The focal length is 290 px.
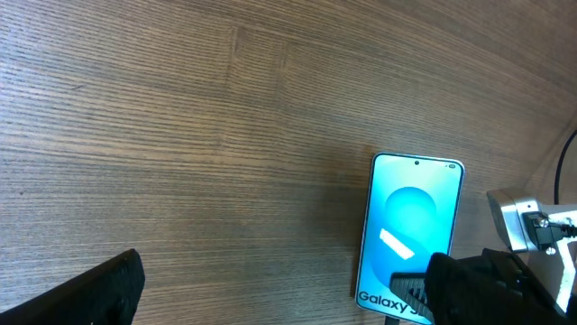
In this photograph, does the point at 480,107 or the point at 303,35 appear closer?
the point at 303,35

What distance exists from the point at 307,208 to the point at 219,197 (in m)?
0.073

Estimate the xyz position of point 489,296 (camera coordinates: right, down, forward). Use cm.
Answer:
(4.7, 3.1, 6.8)

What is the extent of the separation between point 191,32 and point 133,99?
0.182 ft

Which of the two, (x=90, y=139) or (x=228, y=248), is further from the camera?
(x=228, y=248)

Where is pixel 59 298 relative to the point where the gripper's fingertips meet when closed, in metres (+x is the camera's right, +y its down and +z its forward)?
(-0.048, -0.005, -0.033)

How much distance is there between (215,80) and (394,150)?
16.8cm

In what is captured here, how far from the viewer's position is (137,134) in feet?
0.598

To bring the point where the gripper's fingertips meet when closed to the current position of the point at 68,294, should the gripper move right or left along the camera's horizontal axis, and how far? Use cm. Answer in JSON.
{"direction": "left", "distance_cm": 4.8}

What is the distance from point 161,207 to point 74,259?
0.059 meters

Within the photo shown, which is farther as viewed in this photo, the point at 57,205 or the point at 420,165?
the point at 420,165

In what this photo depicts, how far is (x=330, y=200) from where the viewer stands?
0.813ft

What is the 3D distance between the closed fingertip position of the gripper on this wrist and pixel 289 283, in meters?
0.164

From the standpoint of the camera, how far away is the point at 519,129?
1.120 feet

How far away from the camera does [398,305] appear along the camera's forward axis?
25.6cm

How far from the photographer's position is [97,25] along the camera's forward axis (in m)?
0.166

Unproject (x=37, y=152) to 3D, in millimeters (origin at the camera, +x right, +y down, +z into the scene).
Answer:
(-142, -6, 163)

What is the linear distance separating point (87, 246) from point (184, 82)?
0.120m

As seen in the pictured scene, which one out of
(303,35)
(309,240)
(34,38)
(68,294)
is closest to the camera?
(68,294)

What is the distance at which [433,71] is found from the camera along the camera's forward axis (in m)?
0.272

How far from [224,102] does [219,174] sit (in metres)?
0.050

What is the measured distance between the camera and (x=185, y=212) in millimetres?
202

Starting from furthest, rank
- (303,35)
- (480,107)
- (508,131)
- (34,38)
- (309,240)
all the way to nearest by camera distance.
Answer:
(508,131) > (480,107) > (309,240) > (303,35) > (34,38)

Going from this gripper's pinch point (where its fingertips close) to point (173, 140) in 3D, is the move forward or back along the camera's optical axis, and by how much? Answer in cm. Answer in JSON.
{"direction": "forward", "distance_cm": 9.6}

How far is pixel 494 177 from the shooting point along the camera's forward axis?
1.101 ft

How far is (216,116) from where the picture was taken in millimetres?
200

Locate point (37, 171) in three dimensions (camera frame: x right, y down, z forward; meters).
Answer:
(-0.143, 0.004, 0.165)
